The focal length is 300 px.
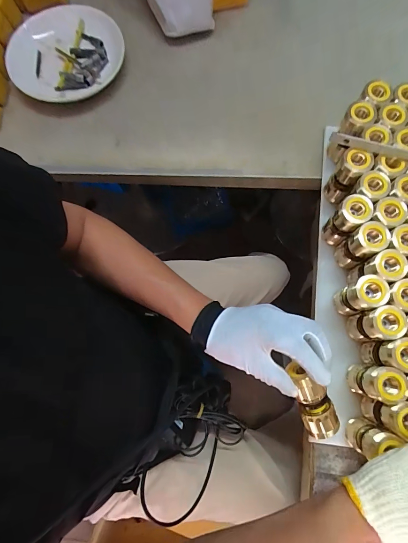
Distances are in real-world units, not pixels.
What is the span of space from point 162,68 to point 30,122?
27.6cm

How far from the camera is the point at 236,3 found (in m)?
0.573

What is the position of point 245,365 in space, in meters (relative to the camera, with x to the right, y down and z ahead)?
(0.048, 0.110, 0.339)

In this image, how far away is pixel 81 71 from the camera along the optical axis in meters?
0.547

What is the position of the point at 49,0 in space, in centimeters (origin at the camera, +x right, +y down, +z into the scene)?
(-27.3, -48.3, 57.4)

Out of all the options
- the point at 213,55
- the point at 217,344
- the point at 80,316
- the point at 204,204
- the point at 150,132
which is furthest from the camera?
the point at 204,204

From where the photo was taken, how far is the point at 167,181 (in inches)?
21.20

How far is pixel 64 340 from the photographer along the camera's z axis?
1.397ft

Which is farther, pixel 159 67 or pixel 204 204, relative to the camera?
pixel 204 204

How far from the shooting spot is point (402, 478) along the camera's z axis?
233mm

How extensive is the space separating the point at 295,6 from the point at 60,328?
920 millimetres

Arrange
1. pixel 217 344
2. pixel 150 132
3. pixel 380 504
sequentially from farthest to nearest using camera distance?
pixel 150 132 → pixel 217 344 → pixel 380 504

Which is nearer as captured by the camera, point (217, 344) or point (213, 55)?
point (217, 344)

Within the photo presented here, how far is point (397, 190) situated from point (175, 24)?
1.529 ft

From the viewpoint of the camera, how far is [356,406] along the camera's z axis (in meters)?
0.405

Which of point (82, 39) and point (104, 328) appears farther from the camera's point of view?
point (82, 39)

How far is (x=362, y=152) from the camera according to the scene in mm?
398

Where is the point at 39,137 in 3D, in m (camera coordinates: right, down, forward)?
(-0.303, -0.247, 0.584)

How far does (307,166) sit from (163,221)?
817 mm

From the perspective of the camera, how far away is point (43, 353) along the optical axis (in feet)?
1.369

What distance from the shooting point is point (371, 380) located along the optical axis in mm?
349

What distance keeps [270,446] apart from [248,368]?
1.228ft

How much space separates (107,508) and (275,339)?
16.97 inches
